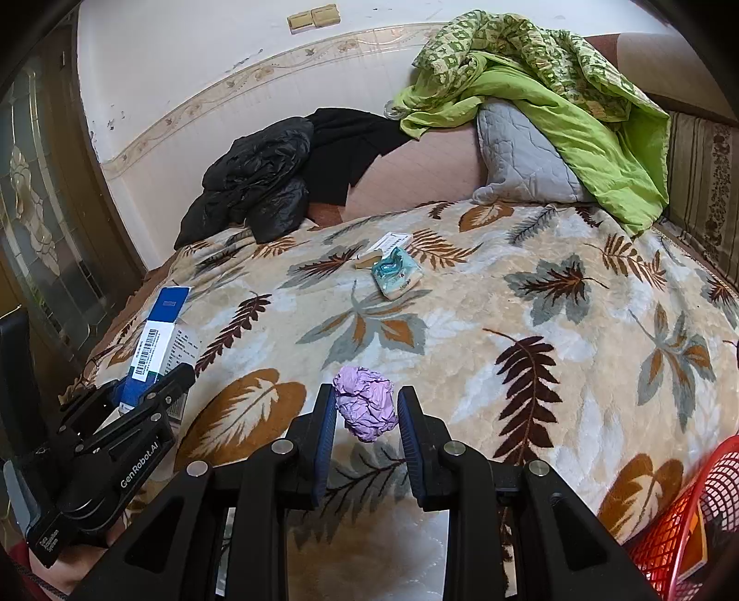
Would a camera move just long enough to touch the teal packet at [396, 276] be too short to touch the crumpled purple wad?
No.
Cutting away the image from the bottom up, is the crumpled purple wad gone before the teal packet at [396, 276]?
Yes.
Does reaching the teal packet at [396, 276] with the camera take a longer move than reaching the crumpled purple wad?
Yes.
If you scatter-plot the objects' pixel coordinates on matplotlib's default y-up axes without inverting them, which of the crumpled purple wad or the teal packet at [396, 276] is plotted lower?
The teal packet.
